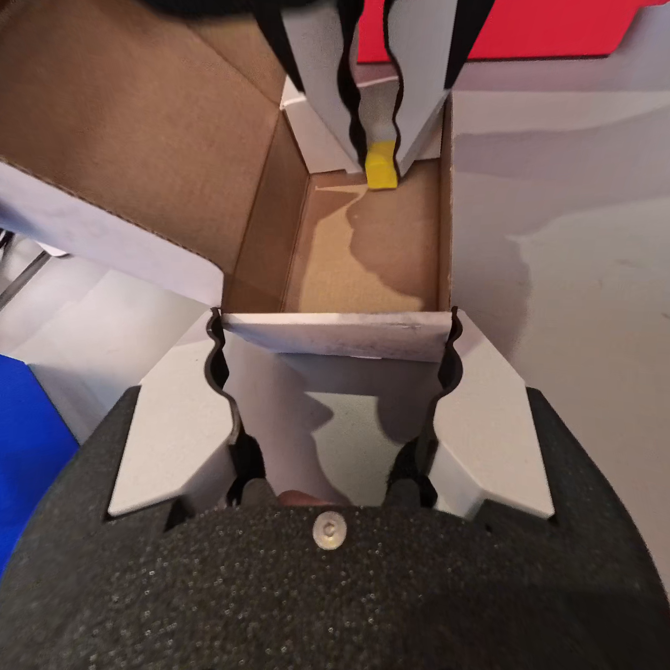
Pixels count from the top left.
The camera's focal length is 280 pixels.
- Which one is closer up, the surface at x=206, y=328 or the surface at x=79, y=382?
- the surface at x=206, y=328
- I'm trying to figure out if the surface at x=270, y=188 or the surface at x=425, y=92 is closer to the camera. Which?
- the surface at x=425, y=92
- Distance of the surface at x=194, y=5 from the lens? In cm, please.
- 5.3 centimetres
